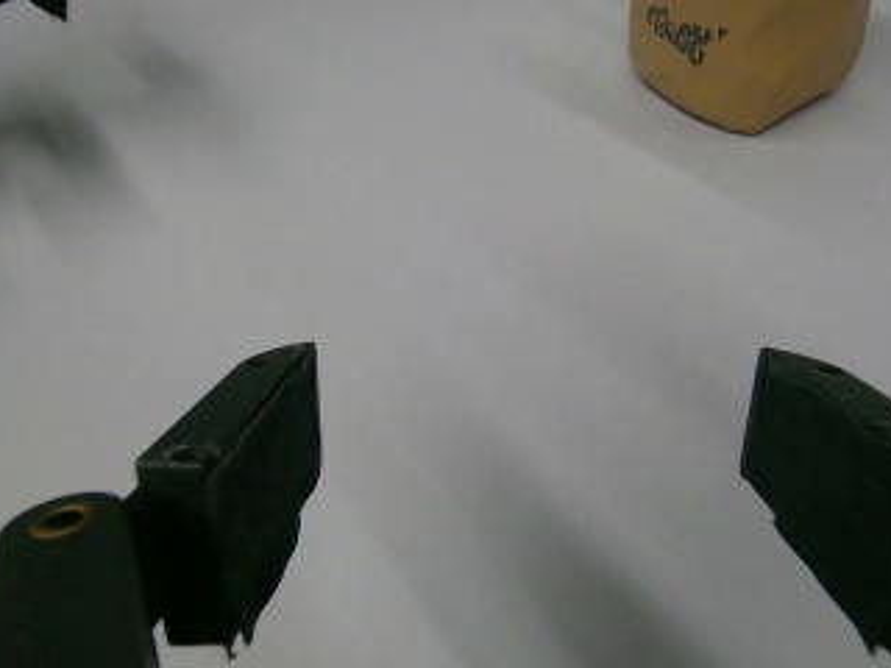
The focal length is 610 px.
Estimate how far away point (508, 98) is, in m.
0.270
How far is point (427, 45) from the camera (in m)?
0.310
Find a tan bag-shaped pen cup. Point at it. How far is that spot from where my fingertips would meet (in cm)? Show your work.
Where the fingertips would meet: pixel (520, 369), depth: about 11.2 cm
Tan bag-shaped pen cup: pixel (742, 59), depth: about 20.4 cm
Ahead = object depth - fingertip depth = 20.4 - 11.2 = 9.2 cm
Right of the fingertips: about 8.3 cm
Down from the fingertips: about -10.0 cm
Total distance = sqrt(ahead^2 + right^2 + down^2) = sqrt(9.2^2 + 8.3^2 + (-10.0)^2) = 15.9 cm
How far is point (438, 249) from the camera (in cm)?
22.3
